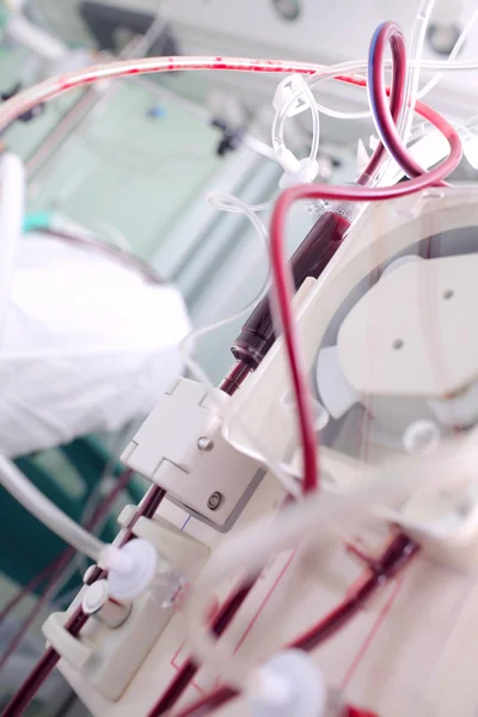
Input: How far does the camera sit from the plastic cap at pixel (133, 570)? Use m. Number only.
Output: 0.395
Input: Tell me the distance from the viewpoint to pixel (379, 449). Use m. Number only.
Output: 0.373
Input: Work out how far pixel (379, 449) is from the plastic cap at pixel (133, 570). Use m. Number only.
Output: 0.152
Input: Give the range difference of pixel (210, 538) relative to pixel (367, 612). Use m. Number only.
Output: 0.082
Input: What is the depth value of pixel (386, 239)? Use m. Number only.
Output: 0.434
